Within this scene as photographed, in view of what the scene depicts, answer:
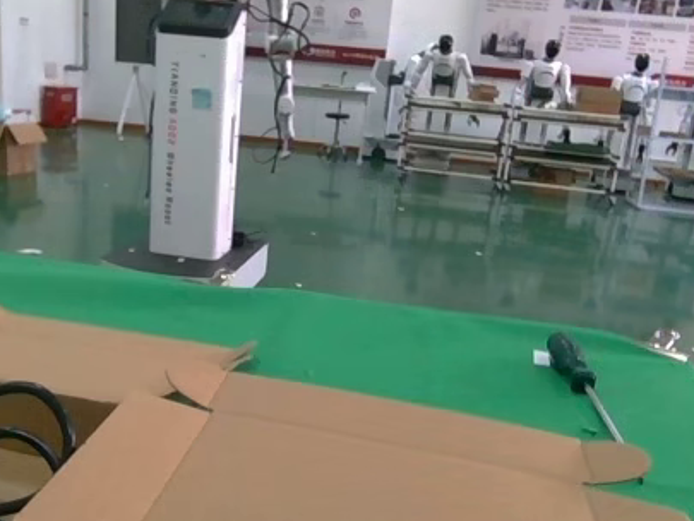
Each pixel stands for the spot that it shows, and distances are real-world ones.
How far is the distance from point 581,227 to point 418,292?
2291mm

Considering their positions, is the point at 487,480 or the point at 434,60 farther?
the point at 434,60

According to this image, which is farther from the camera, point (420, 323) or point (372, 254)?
point (372, 254)

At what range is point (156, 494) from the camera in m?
0.339

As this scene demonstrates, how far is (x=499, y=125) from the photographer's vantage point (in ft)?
21.231

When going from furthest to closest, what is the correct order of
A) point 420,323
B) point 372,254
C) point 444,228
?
point 444,228 → point 372,254 → point 420,323

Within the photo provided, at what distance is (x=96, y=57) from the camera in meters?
6.948

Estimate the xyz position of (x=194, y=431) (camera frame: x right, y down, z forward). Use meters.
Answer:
(-0.092, 0.102, 0.396)

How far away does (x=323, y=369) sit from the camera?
2.074 ft

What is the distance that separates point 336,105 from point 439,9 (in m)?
1.333

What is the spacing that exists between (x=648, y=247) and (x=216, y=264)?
3.497 meters

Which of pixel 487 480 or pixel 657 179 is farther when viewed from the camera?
pixel 657 179

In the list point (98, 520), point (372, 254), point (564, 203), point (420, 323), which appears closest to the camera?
point (98, 520)

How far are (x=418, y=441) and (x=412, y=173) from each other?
626.7 centimetres

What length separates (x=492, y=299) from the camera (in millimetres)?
3492

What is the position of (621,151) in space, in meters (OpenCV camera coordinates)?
(2.523, -1.003, 6.368)

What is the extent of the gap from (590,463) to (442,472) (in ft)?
0.323

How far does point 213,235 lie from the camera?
8.525ft

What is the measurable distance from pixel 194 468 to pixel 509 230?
4.749m

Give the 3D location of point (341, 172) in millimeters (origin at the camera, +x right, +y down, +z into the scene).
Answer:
(-56, -823, 6324)

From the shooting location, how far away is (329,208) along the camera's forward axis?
16.368 feet

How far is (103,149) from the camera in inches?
250.16

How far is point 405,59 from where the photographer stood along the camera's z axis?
6715 mm
